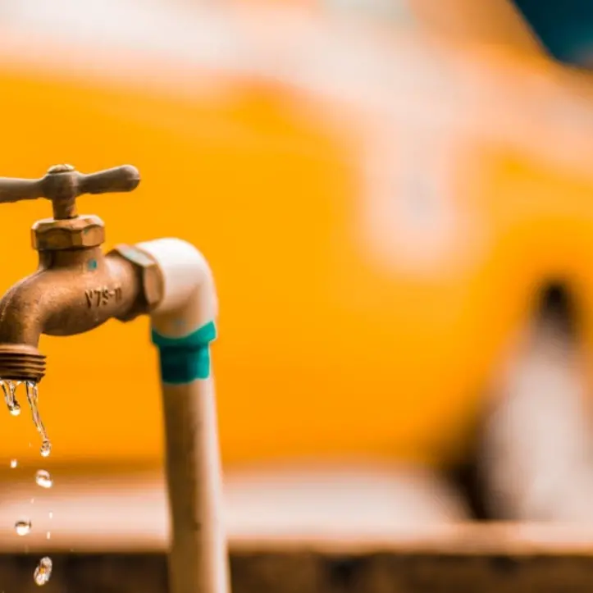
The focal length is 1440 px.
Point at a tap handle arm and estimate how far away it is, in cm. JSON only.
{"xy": [110, 180], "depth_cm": 54.4}
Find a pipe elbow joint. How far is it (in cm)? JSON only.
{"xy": [182, 311], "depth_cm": 61.9}
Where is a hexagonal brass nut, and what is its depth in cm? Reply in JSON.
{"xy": [67, 233], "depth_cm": 55.3}
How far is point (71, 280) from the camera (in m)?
0.548
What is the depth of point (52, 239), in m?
0.555
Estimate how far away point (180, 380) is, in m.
0.623
